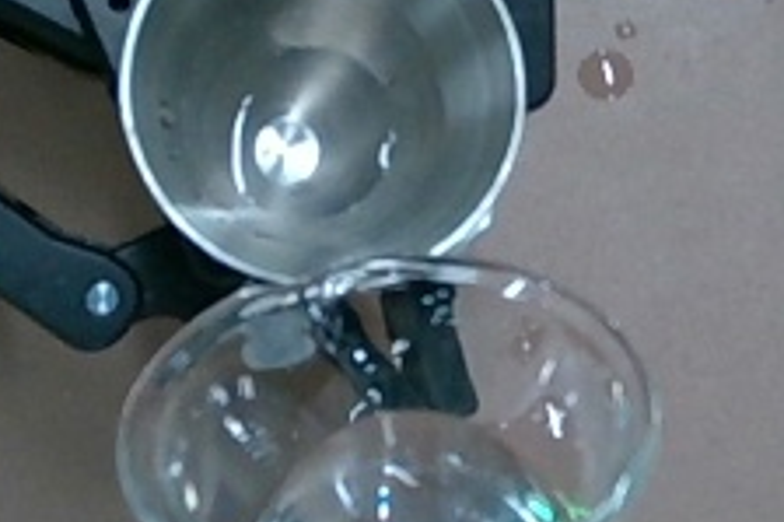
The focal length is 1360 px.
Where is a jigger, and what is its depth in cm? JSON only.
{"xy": [323, 61], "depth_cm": 17.2}
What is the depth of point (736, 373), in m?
0.296
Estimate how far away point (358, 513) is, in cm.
14.0
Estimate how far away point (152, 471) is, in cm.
12.7
